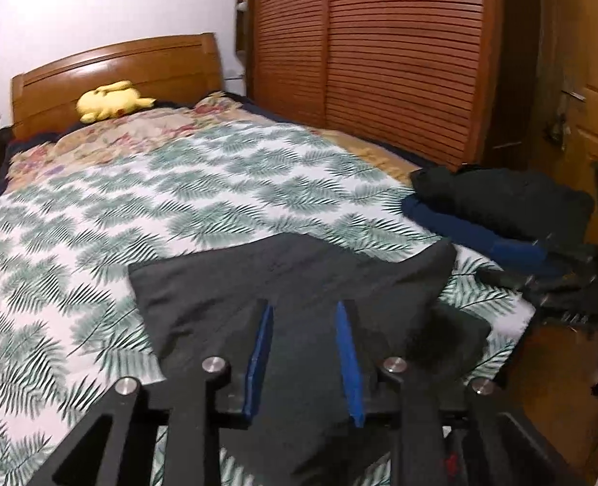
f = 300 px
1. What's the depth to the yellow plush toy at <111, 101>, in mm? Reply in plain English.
The distance between the lens and the yellow plush toy at <111, 101> is 1267 millimetres.
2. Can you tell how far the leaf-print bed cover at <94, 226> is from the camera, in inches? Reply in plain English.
The leaf-print bed cover at <94, 226> is at a depth of 22.1 inches.
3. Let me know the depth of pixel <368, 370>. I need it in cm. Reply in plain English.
Seen from the camera, pixel <368, 370> lies at a depth of 8.0 centimetres.
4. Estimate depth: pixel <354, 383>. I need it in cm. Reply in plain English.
Seen from the camera, pixel <354, 383> lies at a depth of 8.0 centimetres.
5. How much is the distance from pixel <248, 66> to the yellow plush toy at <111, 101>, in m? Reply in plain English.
The vector from pixel <248, 66> to the yellow plush toy at <111, 101> has a length of 0.852 metres.
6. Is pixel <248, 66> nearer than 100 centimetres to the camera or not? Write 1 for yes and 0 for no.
0
